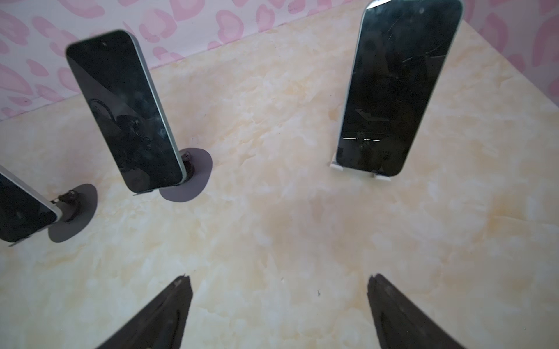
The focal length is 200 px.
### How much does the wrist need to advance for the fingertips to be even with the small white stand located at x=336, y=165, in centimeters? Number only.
15.1

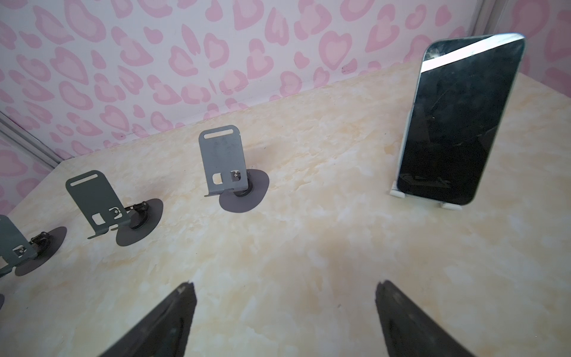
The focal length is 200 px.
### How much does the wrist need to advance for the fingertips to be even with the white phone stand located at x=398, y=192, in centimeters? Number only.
14.1

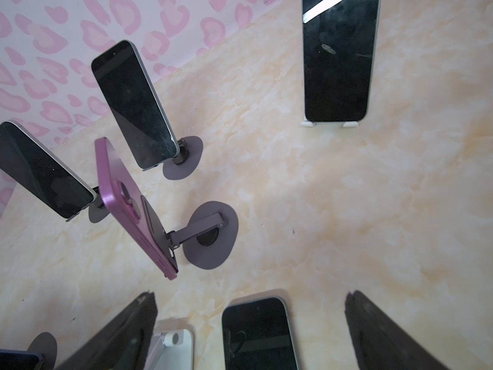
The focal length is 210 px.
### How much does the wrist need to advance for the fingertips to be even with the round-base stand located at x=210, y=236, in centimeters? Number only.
15.0

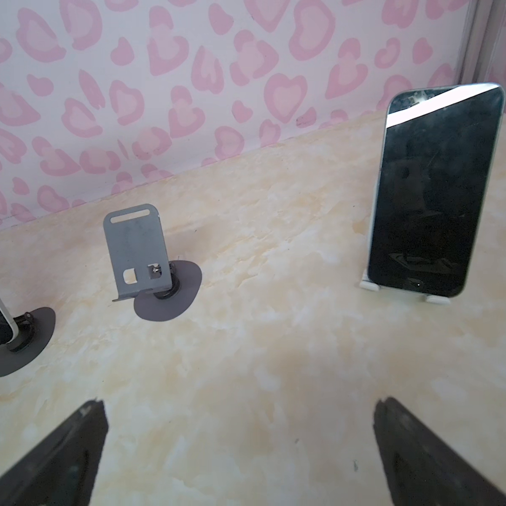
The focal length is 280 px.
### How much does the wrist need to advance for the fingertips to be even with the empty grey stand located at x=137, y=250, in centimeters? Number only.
19.2

